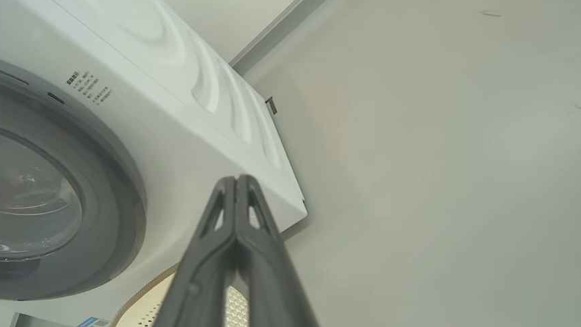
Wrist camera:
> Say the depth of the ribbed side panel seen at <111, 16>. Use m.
About 0.412 meters.
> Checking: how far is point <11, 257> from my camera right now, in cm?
About 50.6 centimeters.
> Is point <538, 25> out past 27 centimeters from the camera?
Yes.
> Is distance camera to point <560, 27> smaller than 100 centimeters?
Yes.
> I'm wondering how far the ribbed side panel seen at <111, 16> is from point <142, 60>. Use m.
About 0.076 meters.
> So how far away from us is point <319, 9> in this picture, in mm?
About 1027 millimeters.
